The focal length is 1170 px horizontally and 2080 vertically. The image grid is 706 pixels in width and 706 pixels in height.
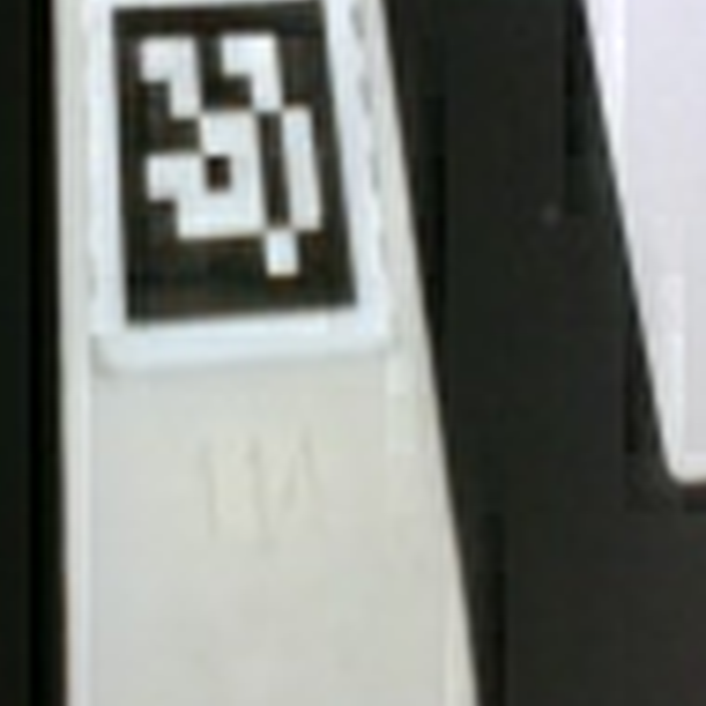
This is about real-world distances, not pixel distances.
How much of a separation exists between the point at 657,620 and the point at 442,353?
0.028 m

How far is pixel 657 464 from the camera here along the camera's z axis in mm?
138

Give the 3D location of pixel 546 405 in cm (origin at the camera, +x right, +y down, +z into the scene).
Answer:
(2.2, 0.3, 13.8)

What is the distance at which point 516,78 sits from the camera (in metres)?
0.153

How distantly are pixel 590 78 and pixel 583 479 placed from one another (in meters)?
0.034

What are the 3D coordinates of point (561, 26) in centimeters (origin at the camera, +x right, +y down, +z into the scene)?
(2.7, -2.4, 15.7)

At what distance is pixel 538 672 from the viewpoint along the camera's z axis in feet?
0.416

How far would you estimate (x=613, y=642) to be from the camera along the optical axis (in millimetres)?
129

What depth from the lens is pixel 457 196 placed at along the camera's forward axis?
5.72 inches

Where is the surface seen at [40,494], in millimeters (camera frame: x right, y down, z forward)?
(-33, 9, 123)

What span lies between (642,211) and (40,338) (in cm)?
7.4

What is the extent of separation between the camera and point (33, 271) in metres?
0.131

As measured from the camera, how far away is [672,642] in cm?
13.1

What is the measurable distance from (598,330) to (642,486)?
12mm

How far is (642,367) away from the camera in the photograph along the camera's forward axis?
142 mm

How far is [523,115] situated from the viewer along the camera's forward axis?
0.496ft
